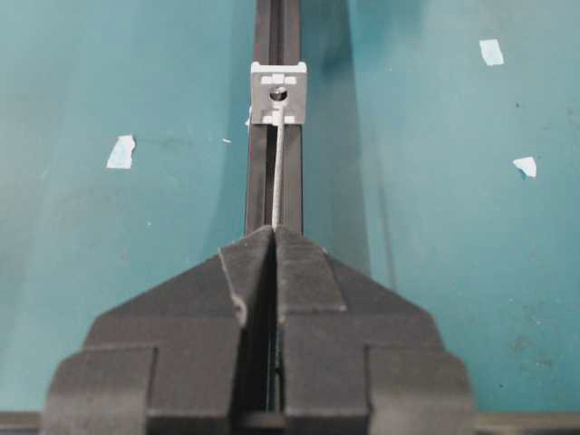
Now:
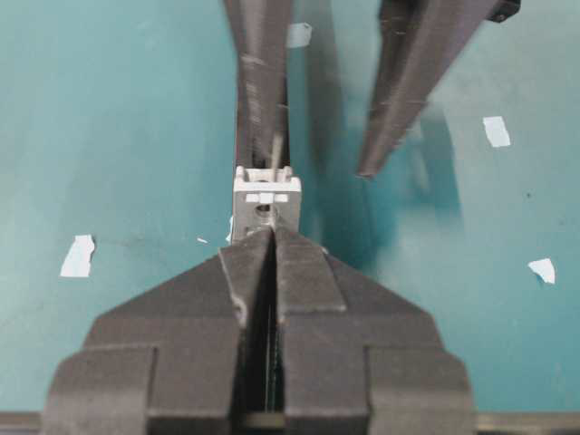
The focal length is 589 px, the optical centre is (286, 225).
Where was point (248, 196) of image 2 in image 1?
[263, 78]
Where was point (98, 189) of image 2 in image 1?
[137, 99]
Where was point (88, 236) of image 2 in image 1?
[129, 137]
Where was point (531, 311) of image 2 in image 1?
[513, 199]
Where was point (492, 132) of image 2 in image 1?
[487, 53]
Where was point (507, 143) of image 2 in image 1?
[501, 62]
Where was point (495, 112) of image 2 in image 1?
[491, 36]
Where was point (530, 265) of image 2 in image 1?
[514, 162]
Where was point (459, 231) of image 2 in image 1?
[452, 134]
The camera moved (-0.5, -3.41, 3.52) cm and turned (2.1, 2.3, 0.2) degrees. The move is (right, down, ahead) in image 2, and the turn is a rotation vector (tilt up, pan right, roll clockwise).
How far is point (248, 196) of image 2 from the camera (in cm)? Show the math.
Match in image 1: (263, 78)
Lens distortion: small
With the camera's turn undone = (263, 78) rotated by (-2.1, -2.3, -0.2) degrees = (239, 101)
Parallax in y = 101 - 196 = -95 px
Pixels from centre = 101 - 225 = -124 px
Depth = (focal length * move down - pixels from centre * move ahead) / parallax = (589 * (-3.41) - (-124) * 3.52) / (-95) = (-2008.49 - (-436.48)) / (-95) = -1572.01 / (-95) = 16.5 cm
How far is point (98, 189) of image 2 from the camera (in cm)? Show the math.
Match in image 1: (137, 99)
Lens distortion: small
With the camera's turn undone = (137, 99) rotated by (-2.1, -2.3, -0.2) degrees = (112, 121)
Parallax in y = 121 - 189 = -68 px
Pixels from centre = 121 - 225 = -104 px
Depth = (focal length * move down - pixels from centre * move ahead) / parallax = (589 * (-3.41) - (-104) * 3.52) / (-68) = (-2008.49 - (-366.08)) / (-68) = -1642.41 / (-68) = 24.2 cm
